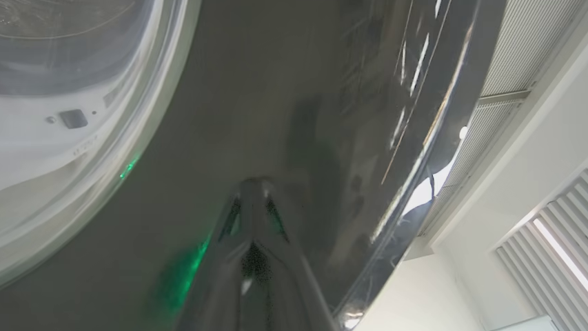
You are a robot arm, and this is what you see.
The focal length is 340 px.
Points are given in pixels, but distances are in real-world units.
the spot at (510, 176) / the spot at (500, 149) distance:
0.20 metres
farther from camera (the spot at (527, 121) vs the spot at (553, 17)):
the spot at (527, 121)
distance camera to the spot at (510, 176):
2.45 metres
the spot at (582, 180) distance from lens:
2.05 metres
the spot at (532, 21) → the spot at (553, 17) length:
0.14 metres
